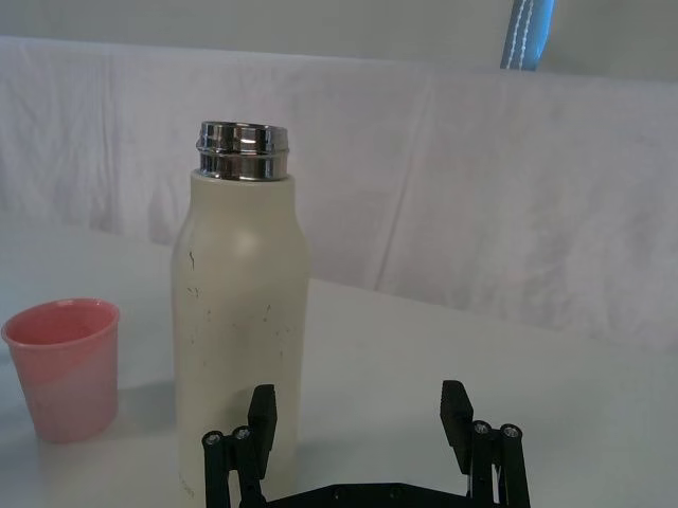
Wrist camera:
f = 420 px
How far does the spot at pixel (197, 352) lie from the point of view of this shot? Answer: 7.5 inches
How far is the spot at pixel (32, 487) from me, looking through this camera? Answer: 10.1 inches
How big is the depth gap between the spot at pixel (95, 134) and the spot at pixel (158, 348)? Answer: 13.1 inches
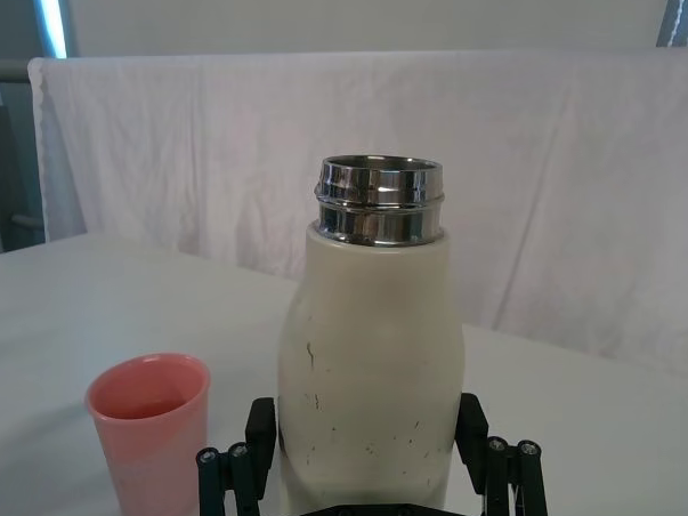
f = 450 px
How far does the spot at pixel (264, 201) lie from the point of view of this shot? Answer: 28.1 inches
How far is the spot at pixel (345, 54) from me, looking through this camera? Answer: 23.6 inches
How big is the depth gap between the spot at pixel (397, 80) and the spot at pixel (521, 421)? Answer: 7.7 inches
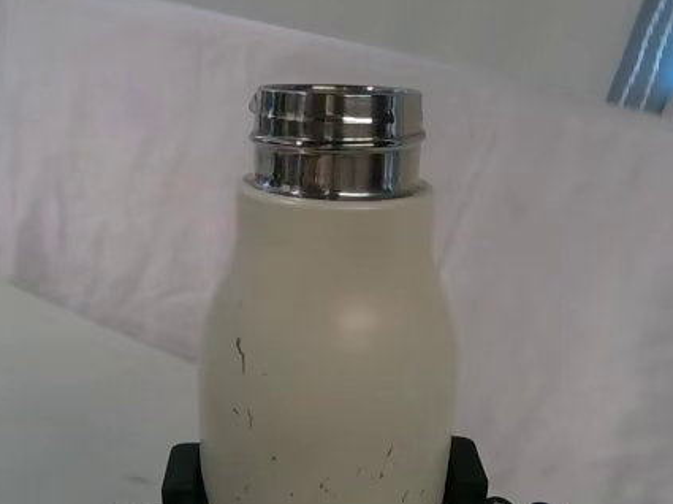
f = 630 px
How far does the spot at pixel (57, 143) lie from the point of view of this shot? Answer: 25.5 inches
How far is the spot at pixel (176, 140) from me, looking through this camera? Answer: 23.7 inches
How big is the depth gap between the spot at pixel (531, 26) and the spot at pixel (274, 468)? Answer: 23.4 inches
